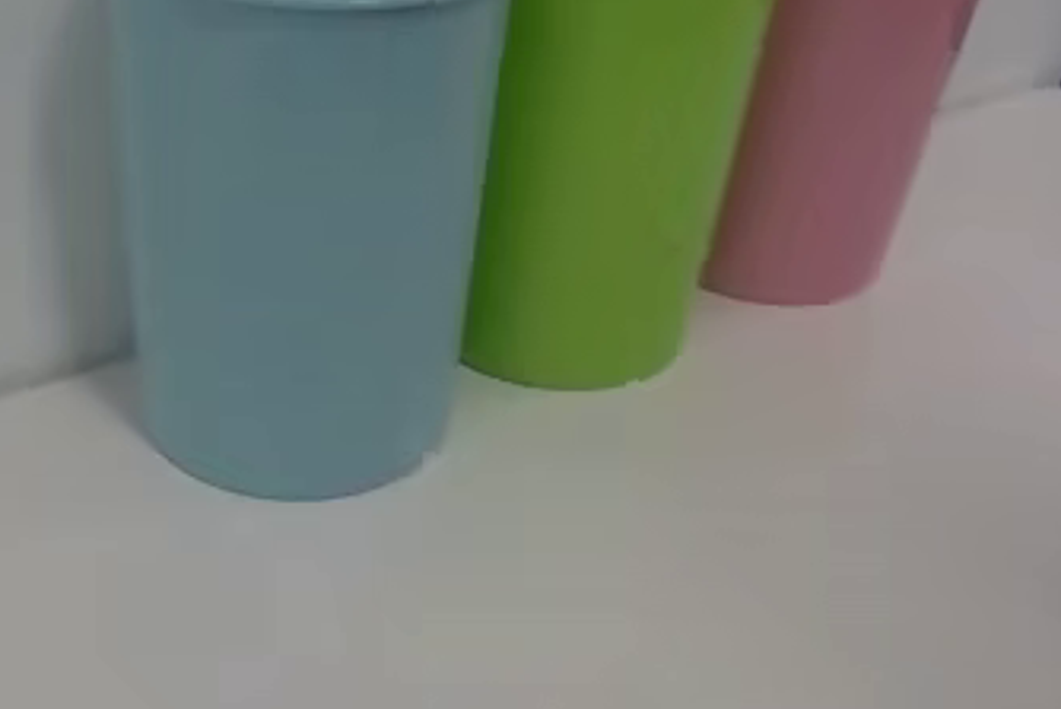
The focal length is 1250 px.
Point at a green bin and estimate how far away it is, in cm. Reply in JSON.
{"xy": [636, 36], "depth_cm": 52.4}
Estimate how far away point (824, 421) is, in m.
0.63
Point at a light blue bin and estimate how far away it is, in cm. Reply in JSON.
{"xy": [303, 128], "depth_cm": 44.8}
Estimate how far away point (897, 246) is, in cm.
79.1
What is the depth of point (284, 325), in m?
0.50
